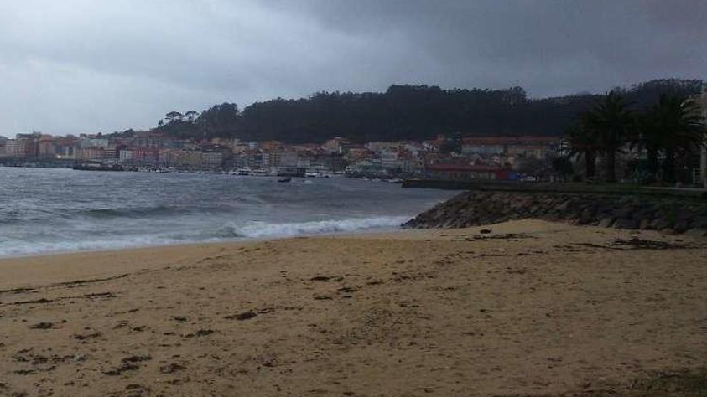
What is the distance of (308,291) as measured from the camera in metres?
9.50

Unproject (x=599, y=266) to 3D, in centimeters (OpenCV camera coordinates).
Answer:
(456, 127, 1206)

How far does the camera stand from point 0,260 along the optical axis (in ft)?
51.5

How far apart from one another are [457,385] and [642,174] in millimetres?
45645

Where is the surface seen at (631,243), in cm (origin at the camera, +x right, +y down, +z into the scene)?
(737, 119, 1719)

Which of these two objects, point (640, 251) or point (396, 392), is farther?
point (640, 251)

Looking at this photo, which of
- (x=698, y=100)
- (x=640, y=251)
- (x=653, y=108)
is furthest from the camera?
(x=698, y=100)

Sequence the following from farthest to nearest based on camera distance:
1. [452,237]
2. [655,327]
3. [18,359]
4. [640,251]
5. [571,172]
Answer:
[571,172], [452,237], [640,251], [655,327], [18,359]

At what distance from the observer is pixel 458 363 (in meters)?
5.75

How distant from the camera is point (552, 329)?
23.1 ft

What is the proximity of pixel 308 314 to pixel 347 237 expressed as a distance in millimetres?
14264

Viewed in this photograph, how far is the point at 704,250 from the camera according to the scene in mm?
15201

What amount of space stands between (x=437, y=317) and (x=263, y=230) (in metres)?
19.3

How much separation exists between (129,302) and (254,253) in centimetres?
678

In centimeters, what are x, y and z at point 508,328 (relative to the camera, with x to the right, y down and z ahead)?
(168, 142, 705)

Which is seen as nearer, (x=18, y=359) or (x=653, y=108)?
(x=18, y=359)

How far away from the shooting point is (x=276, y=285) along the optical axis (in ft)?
33.2

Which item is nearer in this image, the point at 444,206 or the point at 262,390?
the point at 262,390

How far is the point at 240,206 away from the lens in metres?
44.5

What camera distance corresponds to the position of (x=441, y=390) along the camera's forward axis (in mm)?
5041

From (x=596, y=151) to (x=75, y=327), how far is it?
164 ft

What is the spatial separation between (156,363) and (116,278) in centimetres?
652

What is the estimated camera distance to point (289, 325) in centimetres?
727
